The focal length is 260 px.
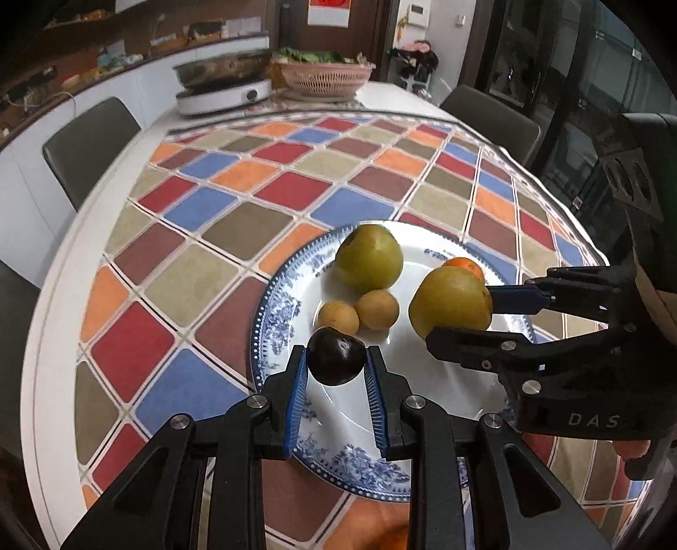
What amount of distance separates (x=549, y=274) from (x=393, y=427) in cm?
15.0

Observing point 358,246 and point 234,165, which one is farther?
point 234,165

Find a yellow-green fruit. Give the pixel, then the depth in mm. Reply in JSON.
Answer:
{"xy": [369, 258], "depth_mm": 166}

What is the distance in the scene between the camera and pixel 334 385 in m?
0.116

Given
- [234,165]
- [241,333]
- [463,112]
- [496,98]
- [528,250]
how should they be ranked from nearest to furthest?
[241,333] → [528,250] → [234,165] → [463,112] → [496,98]

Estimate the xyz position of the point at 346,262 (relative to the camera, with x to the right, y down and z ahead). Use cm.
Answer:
(0.7, -1.6, 17.3)

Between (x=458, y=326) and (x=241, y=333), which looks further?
(x=241, y=333)

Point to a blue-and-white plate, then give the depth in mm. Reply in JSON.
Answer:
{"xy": [275, 313], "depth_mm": 172}

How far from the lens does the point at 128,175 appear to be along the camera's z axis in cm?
30.1

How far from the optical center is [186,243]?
21.9 cm

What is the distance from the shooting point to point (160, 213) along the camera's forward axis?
245 mm

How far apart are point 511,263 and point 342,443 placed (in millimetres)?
249

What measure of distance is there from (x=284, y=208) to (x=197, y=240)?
9.4cm

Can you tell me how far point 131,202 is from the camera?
0.257 m

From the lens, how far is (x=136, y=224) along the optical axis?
0.233 meters

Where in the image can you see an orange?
(467, 265)

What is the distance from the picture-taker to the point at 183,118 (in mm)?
461

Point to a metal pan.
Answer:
(224,69)

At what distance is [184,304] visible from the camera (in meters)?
0.182

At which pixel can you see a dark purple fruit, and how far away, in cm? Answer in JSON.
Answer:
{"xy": [337, 358], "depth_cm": 11.0}

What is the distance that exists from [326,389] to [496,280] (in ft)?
0.568

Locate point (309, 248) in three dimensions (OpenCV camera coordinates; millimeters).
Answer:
(-21, -32, 207)
